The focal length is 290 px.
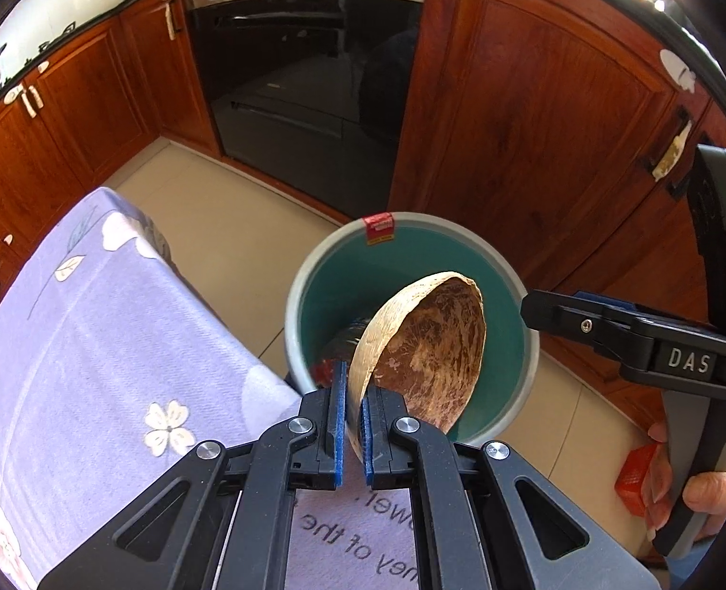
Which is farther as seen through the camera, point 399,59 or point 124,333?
point 399,59

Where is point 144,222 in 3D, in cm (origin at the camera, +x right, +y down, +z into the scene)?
(-32.3, -10.9, 33.5)

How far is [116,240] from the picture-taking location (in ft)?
0.64

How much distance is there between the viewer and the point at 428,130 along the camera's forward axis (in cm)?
39.1

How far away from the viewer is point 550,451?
22.45 inches

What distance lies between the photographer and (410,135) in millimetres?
416

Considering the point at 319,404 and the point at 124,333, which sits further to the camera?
the point at 124,333

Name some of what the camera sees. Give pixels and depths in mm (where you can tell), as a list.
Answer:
- lilac flowered cloth (97,320)
- reddish wood cabinet doors (525,130): 301 mm
- brown half coconut shell (430,353): 170 mm

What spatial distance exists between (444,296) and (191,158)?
3.972ft

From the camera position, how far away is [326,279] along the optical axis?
28.9 centimetres

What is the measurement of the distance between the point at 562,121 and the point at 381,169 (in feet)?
1.13

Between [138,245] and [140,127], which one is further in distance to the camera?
[140,127]

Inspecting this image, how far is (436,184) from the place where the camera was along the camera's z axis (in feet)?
1.55

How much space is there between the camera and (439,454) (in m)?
0.07

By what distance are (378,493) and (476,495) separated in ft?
0.30

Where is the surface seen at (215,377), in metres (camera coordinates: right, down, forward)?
(-0.089, 0.050, 0.156)

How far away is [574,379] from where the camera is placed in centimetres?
65.9

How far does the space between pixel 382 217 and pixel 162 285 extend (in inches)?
8.37
